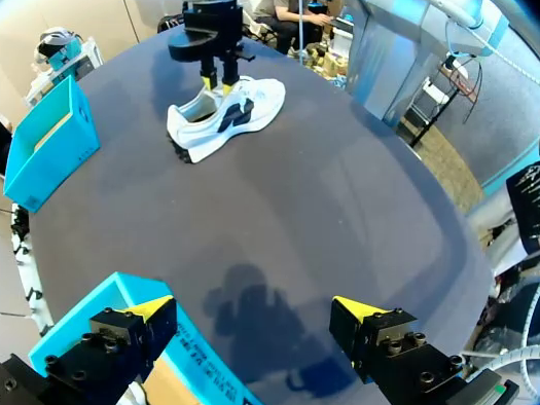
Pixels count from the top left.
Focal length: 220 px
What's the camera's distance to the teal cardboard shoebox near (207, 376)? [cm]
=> ~19.6 cm.
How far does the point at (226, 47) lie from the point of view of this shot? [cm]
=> ~25.7 cm.
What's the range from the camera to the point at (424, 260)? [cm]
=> ~37.0 cm.
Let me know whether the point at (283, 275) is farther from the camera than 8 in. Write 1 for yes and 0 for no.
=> 1
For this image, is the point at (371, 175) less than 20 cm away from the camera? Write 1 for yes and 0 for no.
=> 0
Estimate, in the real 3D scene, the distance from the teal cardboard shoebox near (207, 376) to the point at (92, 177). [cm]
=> ~50.3 cm.
